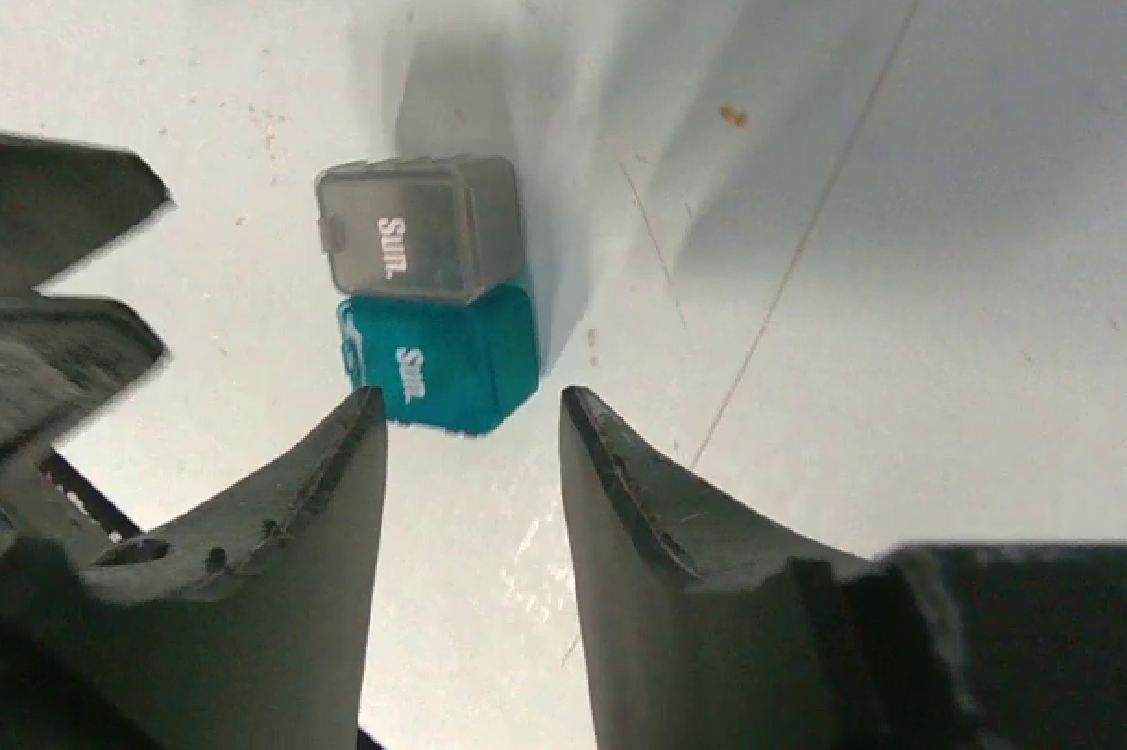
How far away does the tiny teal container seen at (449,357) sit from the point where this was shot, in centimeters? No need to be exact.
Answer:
17cm, roughly.
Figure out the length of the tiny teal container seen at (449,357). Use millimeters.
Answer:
Best guess, 43mm.
